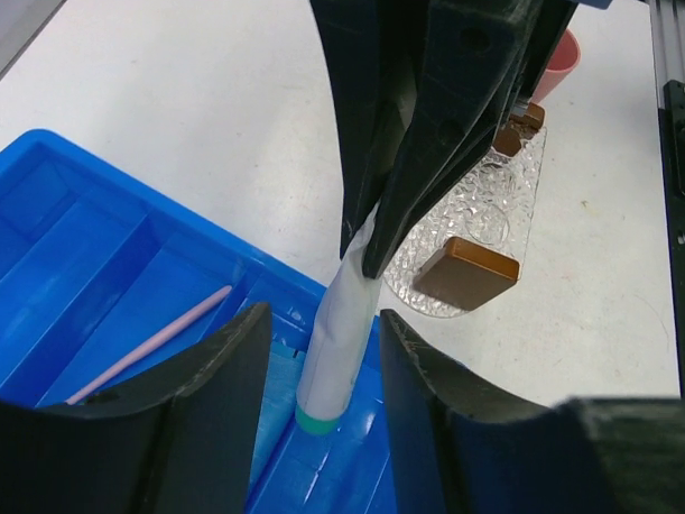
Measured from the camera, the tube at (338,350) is 20.9 centimetres away.
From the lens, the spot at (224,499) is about 9.7 centimetres away.
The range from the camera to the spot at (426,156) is 14.5 centimetres.
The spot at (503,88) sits 14.2 centimetres from the camera.
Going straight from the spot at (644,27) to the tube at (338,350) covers 74.5 centimetres.
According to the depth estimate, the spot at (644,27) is 66.1 centimetres from the camera.
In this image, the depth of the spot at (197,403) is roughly 7.9 centimetres.
